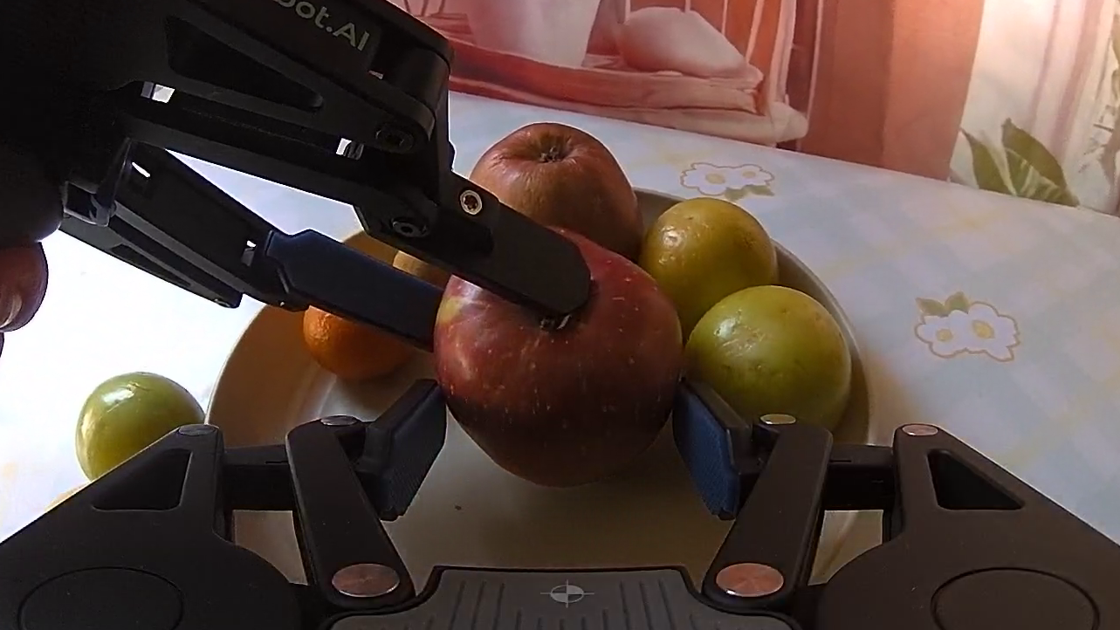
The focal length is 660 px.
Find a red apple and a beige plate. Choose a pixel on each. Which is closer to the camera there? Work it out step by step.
Red apple: pixel (557, 400), depth ≈ 11.9 cm
Beige plate: pixel (475, 514), depth ≈ 16.7 cm
Depths: 11.9 < 16.7
Closer to the camera: red apple
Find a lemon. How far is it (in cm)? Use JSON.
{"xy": [708, 250], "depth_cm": 19.1}
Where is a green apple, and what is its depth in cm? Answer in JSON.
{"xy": [135, 408], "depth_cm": 15.3}
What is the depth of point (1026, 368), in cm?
19.0
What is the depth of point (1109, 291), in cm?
21.5
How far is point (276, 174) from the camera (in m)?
0.105
